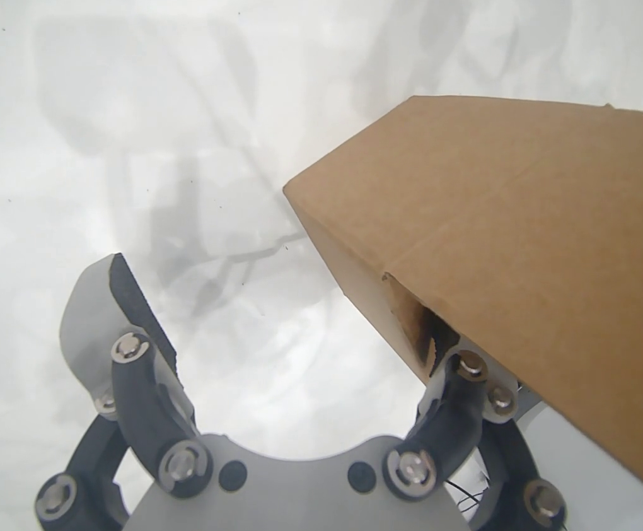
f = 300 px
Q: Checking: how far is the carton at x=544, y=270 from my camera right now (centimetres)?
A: 6.1
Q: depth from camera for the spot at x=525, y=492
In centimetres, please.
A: 6.4
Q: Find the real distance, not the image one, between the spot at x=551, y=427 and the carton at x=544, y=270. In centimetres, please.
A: 47.8
